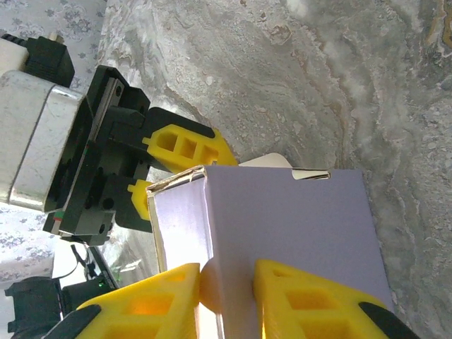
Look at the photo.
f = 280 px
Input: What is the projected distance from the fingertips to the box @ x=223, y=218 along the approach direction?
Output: ~0.4 inches.
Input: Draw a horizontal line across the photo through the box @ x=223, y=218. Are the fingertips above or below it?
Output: Below.
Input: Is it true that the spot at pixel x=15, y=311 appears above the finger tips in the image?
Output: No.
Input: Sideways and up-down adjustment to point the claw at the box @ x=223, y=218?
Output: 0.1 inches left, 0.6 inches up.
